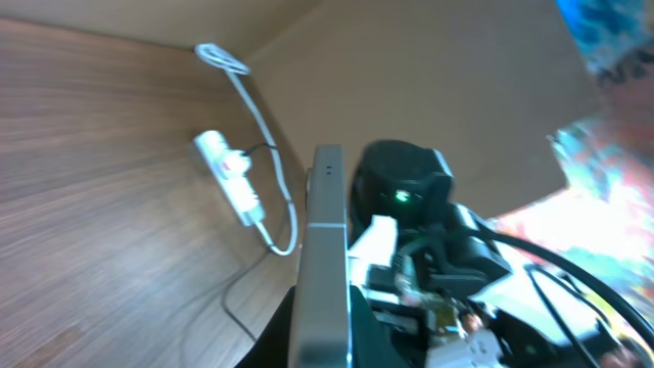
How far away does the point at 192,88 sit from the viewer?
712 mm

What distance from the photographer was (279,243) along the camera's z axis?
2.424 ft

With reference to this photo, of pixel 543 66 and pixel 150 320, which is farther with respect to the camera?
pixel 543 66

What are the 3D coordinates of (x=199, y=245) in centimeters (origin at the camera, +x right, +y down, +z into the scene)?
(-20.7, 9.9, 53.4)

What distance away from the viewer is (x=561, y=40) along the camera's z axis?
81.2 centimetres

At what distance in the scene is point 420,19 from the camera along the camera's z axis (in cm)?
87.2

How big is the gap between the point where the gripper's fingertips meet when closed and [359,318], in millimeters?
25

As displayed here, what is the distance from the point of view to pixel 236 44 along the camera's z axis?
0.89m

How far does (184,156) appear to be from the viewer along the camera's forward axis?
1.952ft

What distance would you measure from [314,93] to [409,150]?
77.7cm

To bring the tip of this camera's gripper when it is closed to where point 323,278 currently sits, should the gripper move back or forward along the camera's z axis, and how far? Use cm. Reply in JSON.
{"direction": "back", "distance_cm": 2.2}

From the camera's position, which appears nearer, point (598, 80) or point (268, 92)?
point (268, 92)

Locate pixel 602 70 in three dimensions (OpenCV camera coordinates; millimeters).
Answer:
(1769, -738, 2108)

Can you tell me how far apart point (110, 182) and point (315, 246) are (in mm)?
467

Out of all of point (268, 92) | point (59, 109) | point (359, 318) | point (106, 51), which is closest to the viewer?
point (359, 318)

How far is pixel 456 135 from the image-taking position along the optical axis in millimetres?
926

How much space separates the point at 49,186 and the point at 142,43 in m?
0.37

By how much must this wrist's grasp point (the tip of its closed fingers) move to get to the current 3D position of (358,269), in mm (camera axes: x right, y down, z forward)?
(17, 11, 78)

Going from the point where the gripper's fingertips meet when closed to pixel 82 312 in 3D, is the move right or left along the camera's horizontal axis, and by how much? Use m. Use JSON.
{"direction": "left", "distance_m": 0.261}

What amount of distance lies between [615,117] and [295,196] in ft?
7.83

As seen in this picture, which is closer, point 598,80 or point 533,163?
point 533,163

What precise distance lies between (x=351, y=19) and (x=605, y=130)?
2.20 metres

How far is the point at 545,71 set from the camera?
837 mm

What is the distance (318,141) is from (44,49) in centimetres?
68.1

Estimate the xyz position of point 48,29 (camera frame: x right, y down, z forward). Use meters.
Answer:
(-0.397, -0.221, 0.466)

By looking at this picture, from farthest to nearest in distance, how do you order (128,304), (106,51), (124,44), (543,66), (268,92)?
(268,92)
(543,66)
(124,44)
(106,51)
(128,304)

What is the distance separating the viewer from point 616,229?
227.1 cm
